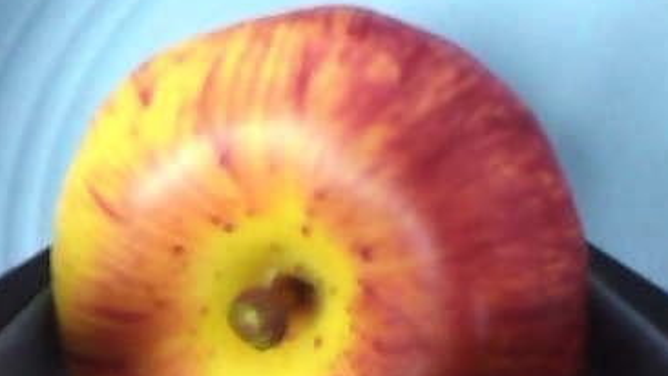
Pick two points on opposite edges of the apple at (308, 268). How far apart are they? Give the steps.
Actual size ≈ 6.2 cm
Edges: (53, 268), (584, 268)
Size in pixels = 584 - 53 = 531 px
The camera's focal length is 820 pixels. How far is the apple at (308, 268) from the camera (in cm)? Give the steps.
Depth = focal length * actual size / size in pixels = 820 * 6.2 / 531 = 9.6 cm
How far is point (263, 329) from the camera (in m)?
0.085
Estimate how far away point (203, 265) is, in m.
0.089
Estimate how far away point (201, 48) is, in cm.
9.8
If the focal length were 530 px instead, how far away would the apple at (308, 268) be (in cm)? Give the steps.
Depth = focal length * actual size / size in pixels = 530 * 6.2 / 531 = 6.2 cm
